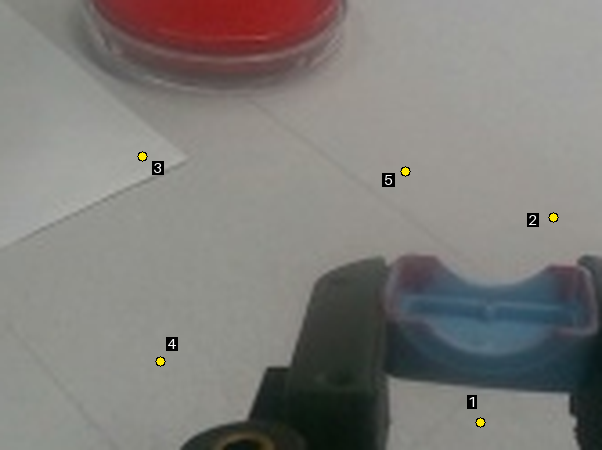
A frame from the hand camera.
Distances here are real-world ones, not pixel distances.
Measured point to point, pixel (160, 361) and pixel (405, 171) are 8.7 cm apart.
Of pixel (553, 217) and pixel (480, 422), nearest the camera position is pixel (480, 422).
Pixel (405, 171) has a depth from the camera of 21.5 cm.
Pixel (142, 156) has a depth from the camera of 21.3 cm.
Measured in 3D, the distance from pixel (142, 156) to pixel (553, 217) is 10.9 cm.
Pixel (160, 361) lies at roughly 16.6 cm from the camera.
